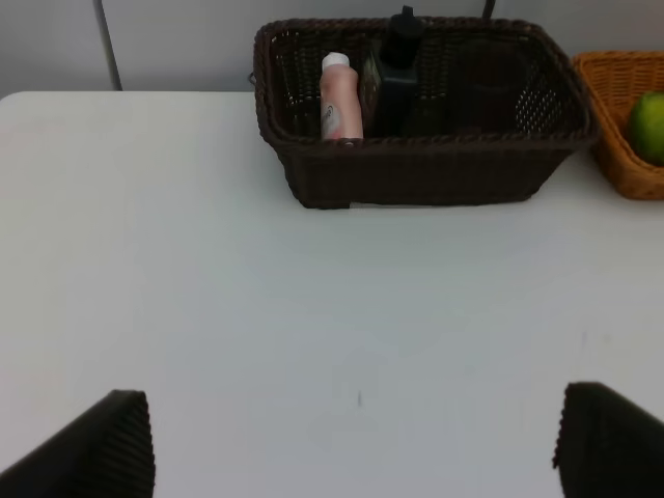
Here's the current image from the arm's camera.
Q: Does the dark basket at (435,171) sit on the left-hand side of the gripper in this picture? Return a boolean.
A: False
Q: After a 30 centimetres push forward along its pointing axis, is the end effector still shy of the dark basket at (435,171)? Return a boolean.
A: True
